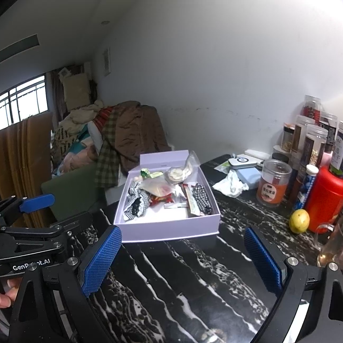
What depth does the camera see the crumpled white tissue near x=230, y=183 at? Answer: About 0.487m.
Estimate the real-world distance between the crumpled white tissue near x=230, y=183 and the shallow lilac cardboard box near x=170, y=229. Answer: About 0.266m, straight-line.
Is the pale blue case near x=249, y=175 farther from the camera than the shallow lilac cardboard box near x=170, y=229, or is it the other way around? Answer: Probably the pale blue case.
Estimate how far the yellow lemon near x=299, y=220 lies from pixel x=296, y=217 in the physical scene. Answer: I'd say 0.011m.
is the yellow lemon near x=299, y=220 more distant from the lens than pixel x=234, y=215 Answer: No.
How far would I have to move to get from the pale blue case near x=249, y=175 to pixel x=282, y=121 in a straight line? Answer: It comes to 0.244m.
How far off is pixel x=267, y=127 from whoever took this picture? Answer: 0.523m, roughly.
